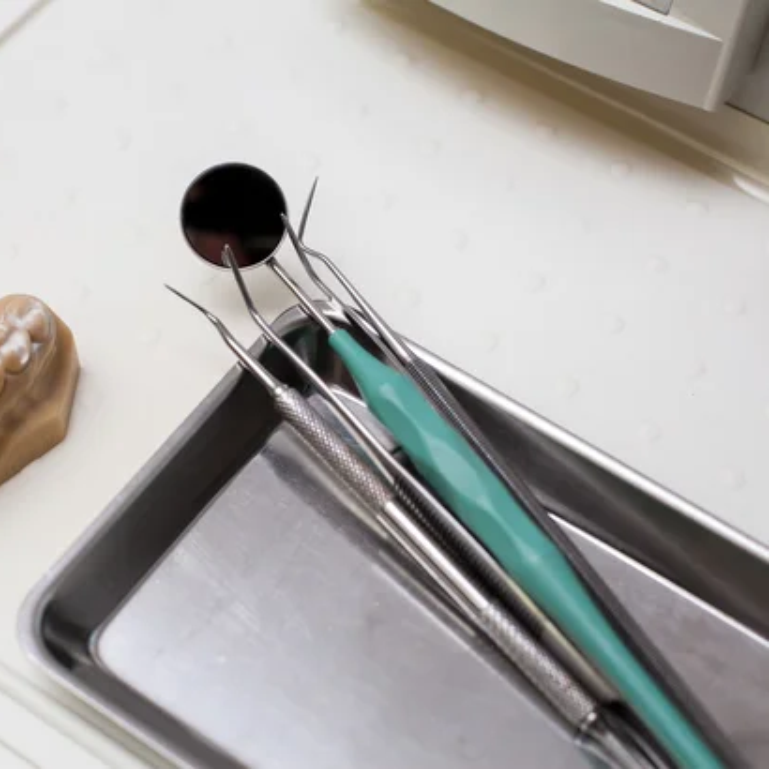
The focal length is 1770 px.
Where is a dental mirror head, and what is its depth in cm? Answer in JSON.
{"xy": [233, 214], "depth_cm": 39.3}
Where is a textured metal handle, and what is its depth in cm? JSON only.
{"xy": [441, 565], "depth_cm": 35.6}
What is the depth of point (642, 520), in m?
0.358
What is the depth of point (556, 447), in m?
0.361
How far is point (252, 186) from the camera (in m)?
0.390
